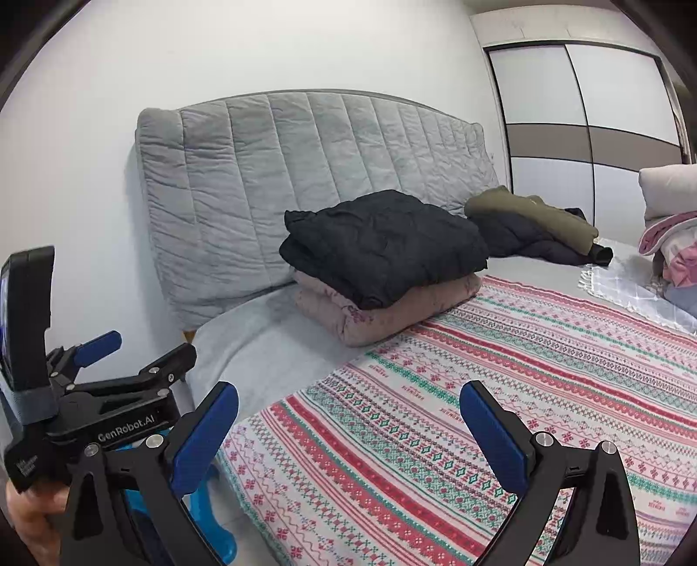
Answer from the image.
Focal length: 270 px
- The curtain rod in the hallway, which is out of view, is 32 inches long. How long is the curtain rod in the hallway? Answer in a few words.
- 32 inches
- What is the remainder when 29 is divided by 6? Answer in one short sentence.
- The remainder is 5.
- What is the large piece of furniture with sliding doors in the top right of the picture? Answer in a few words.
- A white wardrobe
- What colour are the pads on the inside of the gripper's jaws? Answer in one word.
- Blue
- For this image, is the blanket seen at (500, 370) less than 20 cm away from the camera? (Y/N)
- N
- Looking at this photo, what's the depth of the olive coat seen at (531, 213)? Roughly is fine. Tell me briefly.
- The camera is 73 cm from the olive coat seen at (531, 213).
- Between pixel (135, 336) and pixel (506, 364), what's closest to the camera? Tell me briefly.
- That's pixel (506, 364).
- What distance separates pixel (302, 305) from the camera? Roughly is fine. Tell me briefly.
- Depth: 61 cm.
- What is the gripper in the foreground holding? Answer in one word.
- Nothing
